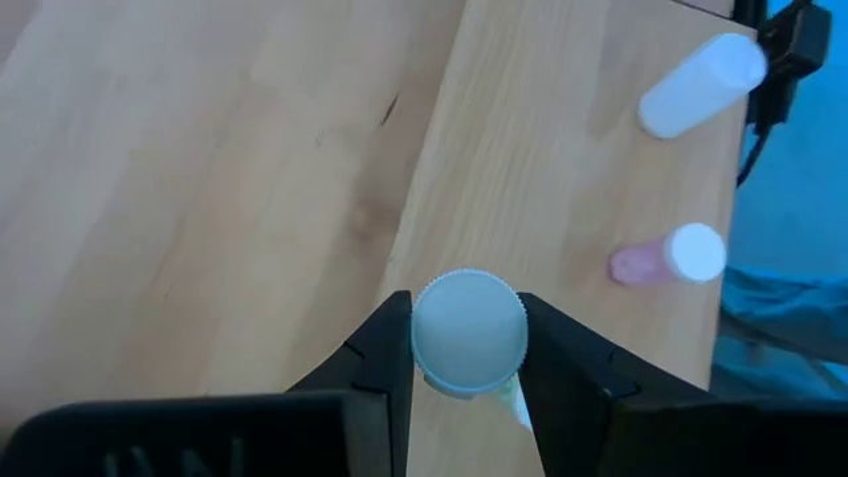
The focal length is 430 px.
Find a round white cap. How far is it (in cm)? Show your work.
Pixel: (696, 252)
Opposite edges: (665, 253), (725, 253)
Apparent span = 725 - 665 = 60 px
Real span: about 2.7 cm
Distance from the camera = focal length * real span / apparent span = 430 * 2.7 / 60 = 19.4 cm
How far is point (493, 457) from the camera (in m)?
0.228
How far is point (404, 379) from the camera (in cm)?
8.7
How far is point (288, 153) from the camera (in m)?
0.288
